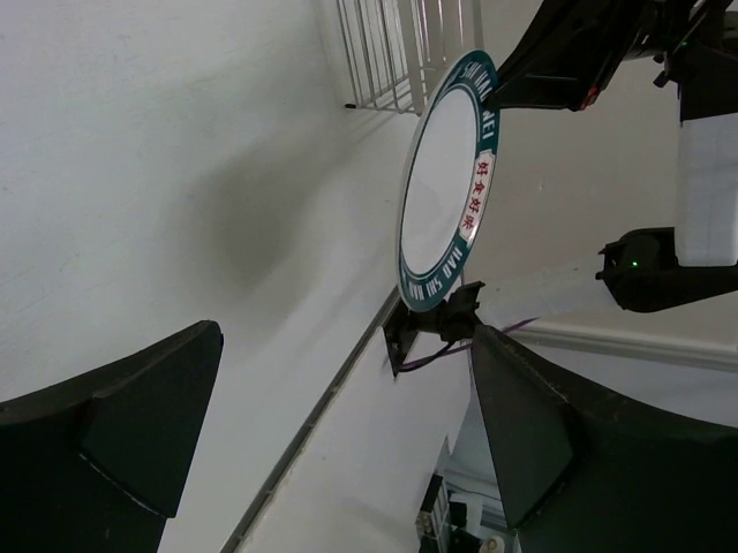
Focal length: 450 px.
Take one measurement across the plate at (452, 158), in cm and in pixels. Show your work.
Actual size: about 17.6 cm
Edge pixels: (414, 311), (479, 51)
Size in pixels = sqrt((479 - 414)^2 + (311 - 51)^2) = 268 px
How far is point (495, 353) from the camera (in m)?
0.122
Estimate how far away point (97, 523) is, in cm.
8.4
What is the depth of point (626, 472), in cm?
6.1
